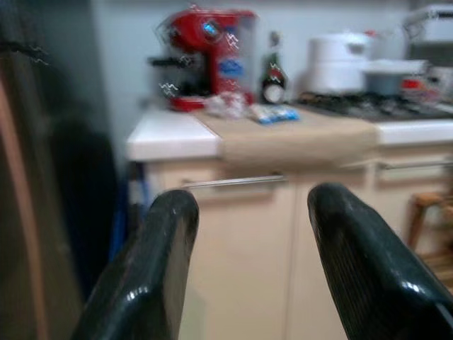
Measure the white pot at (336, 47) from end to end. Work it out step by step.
Real size: about 17.6 cm
Opposite edges: (309, 48), (371, 46)
Size in pixels = sqrt((371 - 309)^2 + (48 - 46)^2) = 62 px
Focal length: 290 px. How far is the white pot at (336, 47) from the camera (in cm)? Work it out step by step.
Depth = focal length * real size / size in pixels = 290 * 17.6 / 62 = 82.3 cm
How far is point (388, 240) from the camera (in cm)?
6.6
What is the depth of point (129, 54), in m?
0.867
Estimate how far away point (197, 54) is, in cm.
83.7
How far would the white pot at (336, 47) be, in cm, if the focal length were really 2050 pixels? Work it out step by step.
Depth = focal length * real size / size in pixels = 2050 * 17.6 / 62 = 581.9 cm
